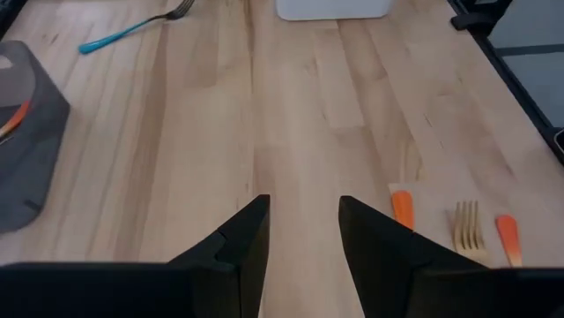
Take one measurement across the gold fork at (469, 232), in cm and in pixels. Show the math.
True size ~ 2.9 cm
Edges: (452, 236), (480, 231)
Size in pixels = sqrt((480 - 452)**2 + (236 - 231)**2) = 28 px
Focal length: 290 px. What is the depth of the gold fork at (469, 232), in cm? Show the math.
Depth = focal length * true size / size in pixels = 290 * 2.9 / 28 = 30.0 cm
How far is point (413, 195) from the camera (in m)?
0.30
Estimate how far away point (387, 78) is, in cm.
38.4
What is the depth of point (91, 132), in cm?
34.5
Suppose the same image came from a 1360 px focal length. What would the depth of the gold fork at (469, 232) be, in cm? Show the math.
Depth = focal length * true size / size in pixels = 1360 * 2.9 / 28 = 140.9 cm
